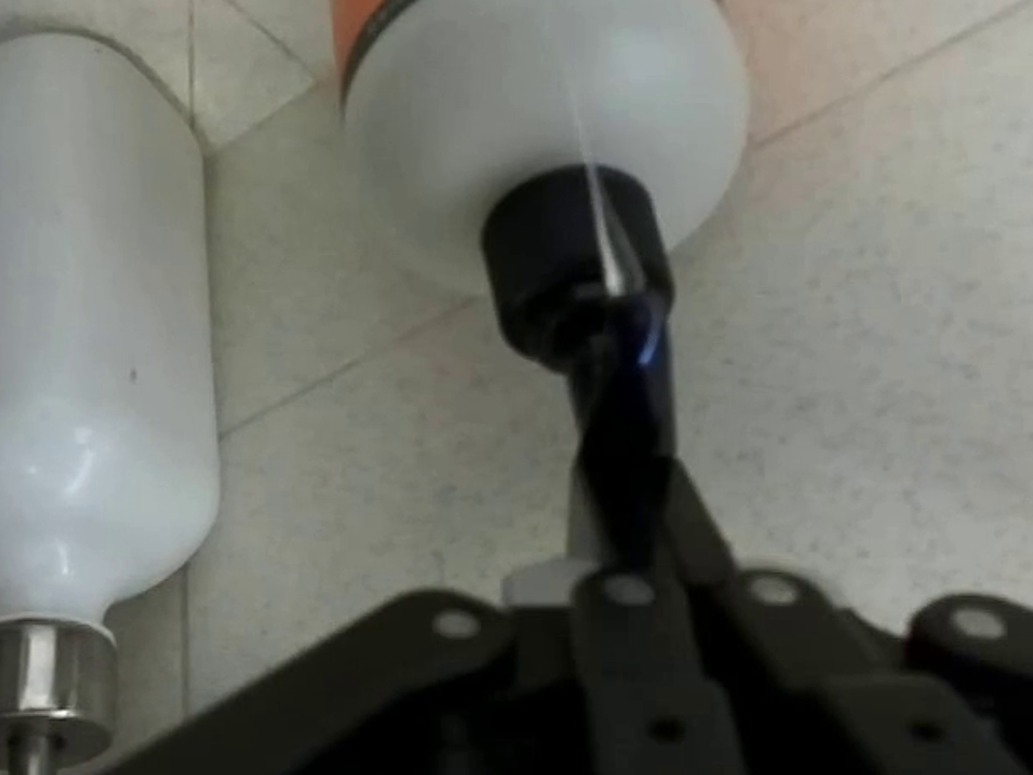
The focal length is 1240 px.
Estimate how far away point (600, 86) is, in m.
0.185
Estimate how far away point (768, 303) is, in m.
0.222
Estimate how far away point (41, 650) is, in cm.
23.9
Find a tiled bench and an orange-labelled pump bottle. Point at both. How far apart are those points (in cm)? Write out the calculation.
Tiled bench: at (1028, 336), depth: about 19.1 cm
Orange-labelled pump bottle: at (530, 68), depth: about 18.5 cm
Difference across the image: about 8.7 cm
Depth difference = 19.1 - 18.5 = 0.6 cm
Straight-line distance = sqrt(difference across the image^2 + depth difference^2) = sqrt(8.7^2 + 0.6^2) = 8.7 cm
